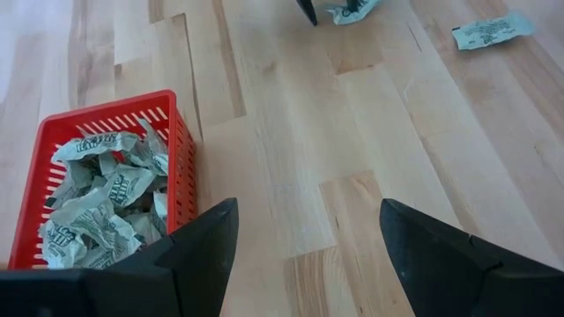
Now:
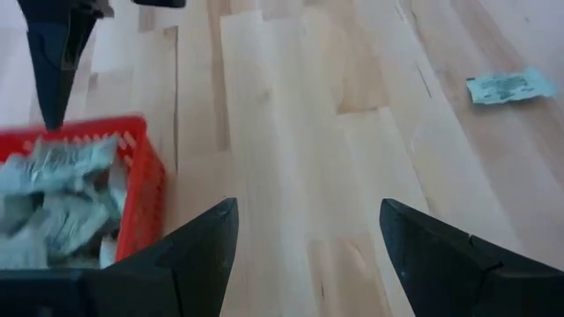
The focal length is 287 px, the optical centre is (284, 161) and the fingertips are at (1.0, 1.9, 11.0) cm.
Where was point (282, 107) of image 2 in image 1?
[288, 75]
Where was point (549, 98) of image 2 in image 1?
[528, 36]
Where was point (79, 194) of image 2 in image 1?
[127, 161]
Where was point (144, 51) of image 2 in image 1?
[158, 39]
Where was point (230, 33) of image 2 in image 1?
[233, 15]
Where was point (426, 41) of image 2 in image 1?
[413, 0]
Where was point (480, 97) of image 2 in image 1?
[465, 44]
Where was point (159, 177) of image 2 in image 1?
[188, 144]
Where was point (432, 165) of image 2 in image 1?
[425, 111]
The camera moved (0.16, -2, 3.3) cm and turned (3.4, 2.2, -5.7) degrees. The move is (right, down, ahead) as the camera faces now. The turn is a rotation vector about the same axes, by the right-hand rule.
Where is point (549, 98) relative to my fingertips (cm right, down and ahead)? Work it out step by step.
Same point in image 1: (528, 36)
Lens distortion: small
Corrected for the turn = (528, 36) rotated by (-3.4, -2.2, 5.7) degrees = (515, 82)
Parallax in x = 515 - 549 = -34 px
Pixels from centre = 515 - 284 = 231 px
Depth = (focal length · move right - pixels from centre · move ahead) / parallax = (287 · 0.16 - 231 · 3.3) / (-34) = (45.92 - 762.3) / (-34) = -716.38 / (-34) = 21.1 cm
Right of the camera ≈ 19.8 cm
Down from the camera ≈ -4.7 cm
From the fingertips = (right, down, depth) - fingertips = (19.8, -4.7, 21.1) - (1.0, 1.9, 11.0) = (18.8, -6.6, 10.1) cm
Between the fingers? no
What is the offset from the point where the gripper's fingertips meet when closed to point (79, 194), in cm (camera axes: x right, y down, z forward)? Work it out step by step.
Same point in image 1: (127, 161)
Lens distortion: small
Corrected for the turn = (127, 161) rotated by (-3.4, -2.2, 5.7) degrees = (112, 162)
Parallax in x = 112 - 79 = 33 px
Pixels from centre = 112 - 284 = -172 px
Depth = (focal length · move right - pixels from centre · move ahead) / parallax = (287 · 0.16 - (-172) · 3.3) / 33 = (45.92 - (-567.6)) / 33 = 613.52 / 33 = 18.6 cm
Right of the camera ≈ -13.5 cm
Down from the camera ≈ 2.2 cm
From the fingertips = (right, down, depth) - fingertips = (-13.5, 2.2, 18.6) - (1.0, 1.9, 11.0) = (-14.5, 0.3, 7.6) cm
Between the fingers? no
